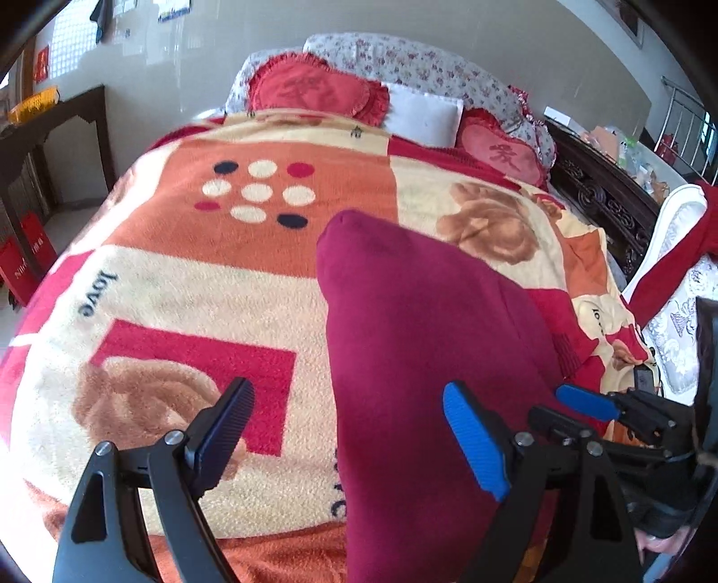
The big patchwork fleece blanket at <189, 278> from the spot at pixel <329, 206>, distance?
181 mm

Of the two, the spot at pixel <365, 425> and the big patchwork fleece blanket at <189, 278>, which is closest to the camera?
The spot at pixel <365, 425>

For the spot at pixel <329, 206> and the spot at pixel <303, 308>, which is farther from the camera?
The spot at pixel <329, 206>

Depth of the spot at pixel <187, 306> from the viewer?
210 mm

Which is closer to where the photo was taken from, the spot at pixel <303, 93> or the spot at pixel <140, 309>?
The spot at pixel <140, 309>

